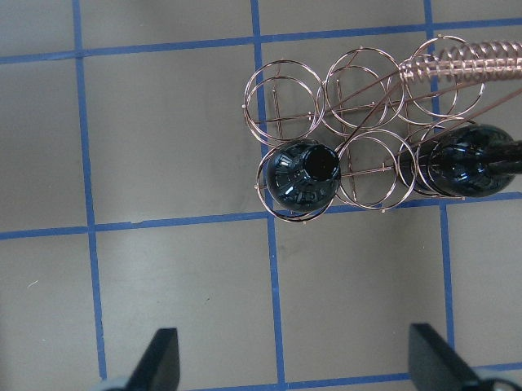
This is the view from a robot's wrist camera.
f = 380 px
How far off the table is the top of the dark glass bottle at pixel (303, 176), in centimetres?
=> 25.6 centimeters
